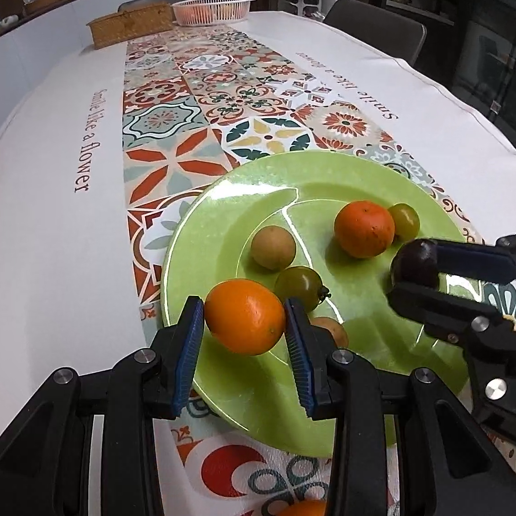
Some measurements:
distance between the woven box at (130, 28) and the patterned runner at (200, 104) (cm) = 60.4
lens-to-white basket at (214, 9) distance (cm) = 64.3
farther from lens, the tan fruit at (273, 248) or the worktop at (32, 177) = worktop
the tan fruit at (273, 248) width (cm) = 2.7
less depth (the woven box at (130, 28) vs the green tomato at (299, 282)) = green tomato
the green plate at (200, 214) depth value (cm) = 18.7
